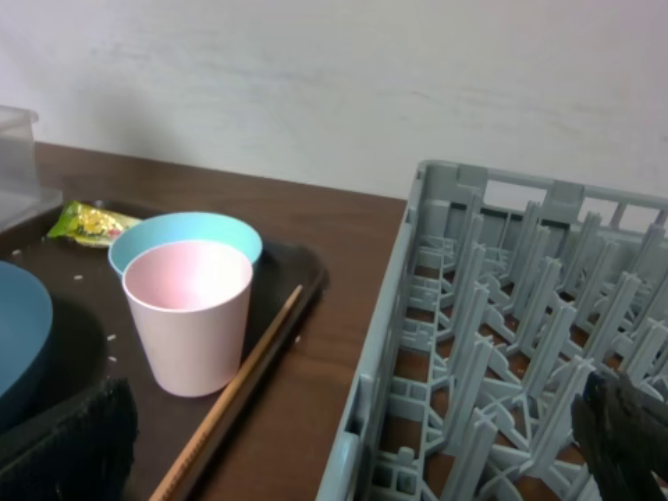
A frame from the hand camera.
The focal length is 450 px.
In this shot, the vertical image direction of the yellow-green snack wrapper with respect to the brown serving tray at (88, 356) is up.
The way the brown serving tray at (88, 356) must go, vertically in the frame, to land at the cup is up.
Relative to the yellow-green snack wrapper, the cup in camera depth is closer.
